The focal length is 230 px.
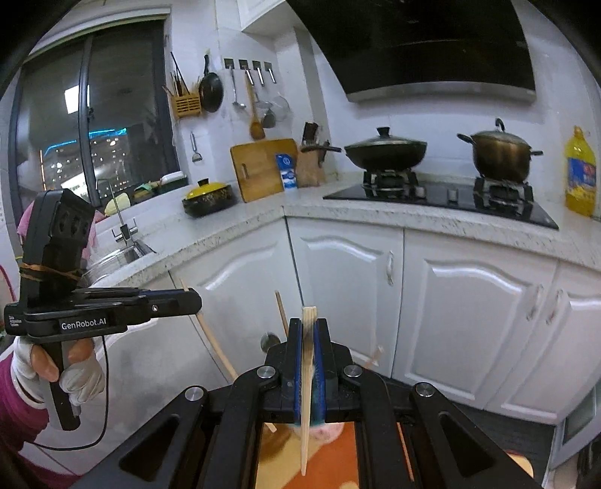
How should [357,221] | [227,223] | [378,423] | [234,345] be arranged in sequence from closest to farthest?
[378,423]
[357,221]
[227,223]
[234,345]

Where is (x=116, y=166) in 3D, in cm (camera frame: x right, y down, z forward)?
(-97.3, -53.0, 83.2)

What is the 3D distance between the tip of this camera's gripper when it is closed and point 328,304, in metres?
0.812

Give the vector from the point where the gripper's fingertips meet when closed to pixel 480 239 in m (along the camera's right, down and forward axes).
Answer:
(0.404, -0.099, 0.279)

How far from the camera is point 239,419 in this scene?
0.056 meters

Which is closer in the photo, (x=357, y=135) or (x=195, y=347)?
(x=195, y=347)

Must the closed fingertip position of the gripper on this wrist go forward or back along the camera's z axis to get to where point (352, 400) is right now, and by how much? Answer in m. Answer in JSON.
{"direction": "back", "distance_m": 0.059}

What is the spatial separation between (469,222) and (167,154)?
4.515 feet

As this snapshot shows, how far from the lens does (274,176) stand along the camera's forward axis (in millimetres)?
1088

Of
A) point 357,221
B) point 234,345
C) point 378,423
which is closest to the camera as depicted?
point 378,423

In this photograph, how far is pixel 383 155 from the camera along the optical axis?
67.6 cm

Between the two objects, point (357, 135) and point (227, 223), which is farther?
point (357, 135)

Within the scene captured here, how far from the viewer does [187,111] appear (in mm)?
863

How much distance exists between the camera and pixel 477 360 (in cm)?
54.0

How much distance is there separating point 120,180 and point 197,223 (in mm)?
595

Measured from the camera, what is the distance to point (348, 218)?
0.649 meters

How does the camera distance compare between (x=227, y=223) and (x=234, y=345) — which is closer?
(x=227, y=223)

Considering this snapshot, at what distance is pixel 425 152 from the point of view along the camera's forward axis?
666 millimetres

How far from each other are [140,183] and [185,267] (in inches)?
30.23

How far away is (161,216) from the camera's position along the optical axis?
0.983 metres

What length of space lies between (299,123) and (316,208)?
0.706 metres

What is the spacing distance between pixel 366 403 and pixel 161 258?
2.014ft

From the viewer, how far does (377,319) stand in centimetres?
77.5

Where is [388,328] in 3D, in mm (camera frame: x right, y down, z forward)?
(304, 214, 756)

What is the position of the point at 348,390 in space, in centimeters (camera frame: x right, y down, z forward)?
(1.7, 4.4, 7.4)

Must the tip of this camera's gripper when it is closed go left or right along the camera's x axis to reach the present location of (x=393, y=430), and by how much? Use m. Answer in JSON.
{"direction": "right", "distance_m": 0.025}

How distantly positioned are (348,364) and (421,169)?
1.124m
